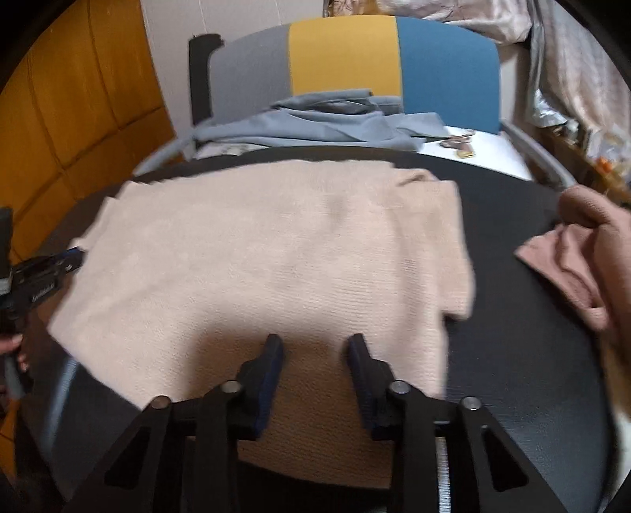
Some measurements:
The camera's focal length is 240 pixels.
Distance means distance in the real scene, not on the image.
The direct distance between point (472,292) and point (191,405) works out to 19 centimetres.
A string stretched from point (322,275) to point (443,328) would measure 9 centimetres.
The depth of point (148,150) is 102 centimetres.
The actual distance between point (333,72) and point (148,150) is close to 110 centimetres.
